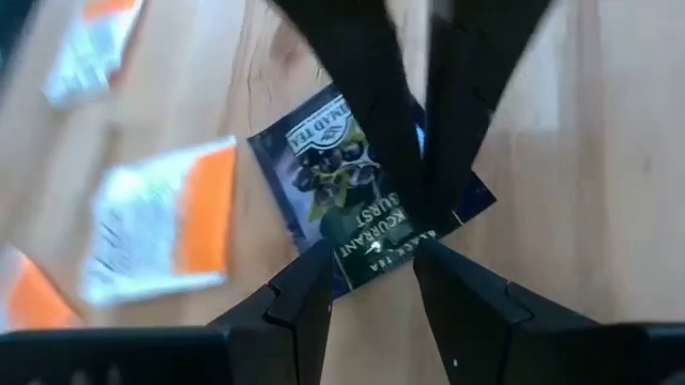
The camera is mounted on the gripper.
**Can you tell how far the spot at (308, 321) is from the camera?
a. 0.067 metres
b. 0.041 metres
c. 0.109 metres
d. 0.178 metres**
a. 0.067 metres

**whats closer to the camera the spot at (634, 313) or the spot at (29, 299)
a. the spot at (634, 313)
b. the spot at (29, 299)**
a. the spot at (634, 313)

**Find the distance between the spot at (623, 218) and the camera.
a. 0.054 metres
b. 0.021 metres
c. 0.034 metres
d. 0.085 metres**
d. 0.085 metres

**What depth would a depth sensor at the camera report for the spot at (103, 234)?
a. 0.079 metres
b. 0.267 metres
c. 0.145 metres**
c. 0.145 metres

**In this picture, how far from the camera is the spot at (242, 45)?
a. 0.153 metres
b. 0.246 metres**
a. 0.153 metres

**Give me the range from the camera to the spot at (36, 79).
a. 0.140 metres
b. 0.204 metres
c. 0.096 metres**
b. 0.204 metres

